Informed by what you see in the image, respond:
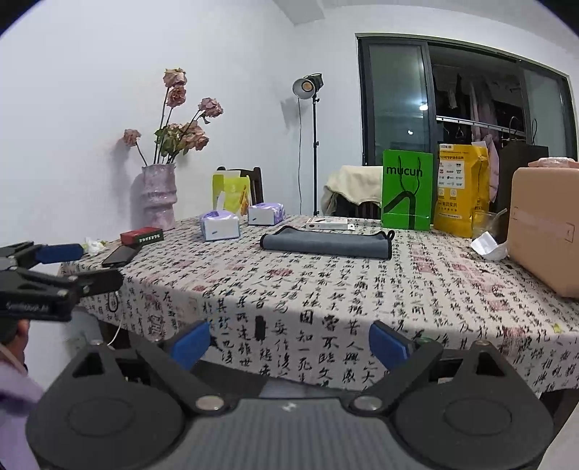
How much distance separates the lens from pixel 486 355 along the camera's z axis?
6.9 centimetres

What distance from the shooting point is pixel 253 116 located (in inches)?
61.30

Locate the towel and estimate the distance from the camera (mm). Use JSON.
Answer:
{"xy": [326, 244], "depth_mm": 570}

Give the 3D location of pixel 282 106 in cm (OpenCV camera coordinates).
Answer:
(-6.9, -123.2, 190.4)

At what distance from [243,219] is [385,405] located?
1.03m

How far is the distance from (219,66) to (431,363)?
5.162 ft

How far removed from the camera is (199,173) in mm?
1180

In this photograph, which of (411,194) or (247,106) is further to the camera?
(247,106)

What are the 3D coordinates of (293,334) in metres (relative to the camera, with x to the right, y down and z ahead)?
(0.003, 0.099, 0.352)

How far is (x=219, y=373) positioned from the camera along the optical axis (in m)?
0.41

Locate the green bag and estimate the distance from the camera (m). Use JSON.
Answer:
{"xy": [407, 195], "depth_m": 0.824}

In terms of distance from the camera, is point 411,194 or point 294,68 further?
point 294,68

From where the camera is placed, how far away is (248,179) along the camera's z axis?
3.426 ft

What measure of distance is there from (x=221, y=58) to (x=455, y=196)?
133.9 centimetres

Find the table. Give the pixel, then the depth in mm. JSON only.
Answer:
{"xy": [326, 289], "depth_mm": 404}

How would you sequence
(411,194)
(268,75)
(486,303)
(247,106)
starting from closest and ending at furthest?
(486,303), (411,194), (247,106), (268,75)

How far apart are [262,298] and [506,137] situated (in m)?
3.52

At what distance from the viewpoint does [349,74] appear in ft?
6.31

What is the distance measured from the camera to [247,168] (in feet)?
5.14

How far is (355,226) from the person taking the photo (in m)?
0.89
